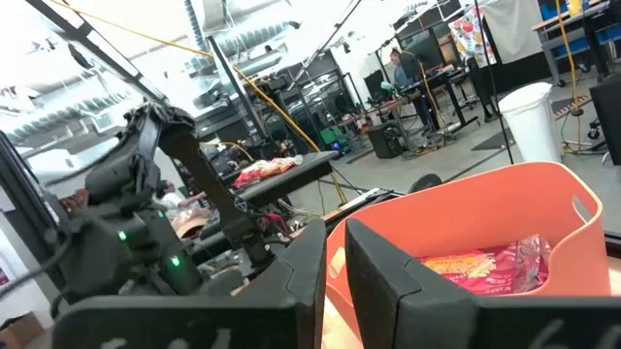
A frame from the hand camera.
**Please report the distance between the lens and the orange basket @ (505, 203). Give it in cm. A rough figure will do.**
Measured from the camera, the orange basket @ (505, 203) is 39 centimetres away.

**How should I move, left or right, to get my gripper in line with the orange basket @ (505, 203)?**
The orange basket @ (505, 203) is positioned to the gripper's right.

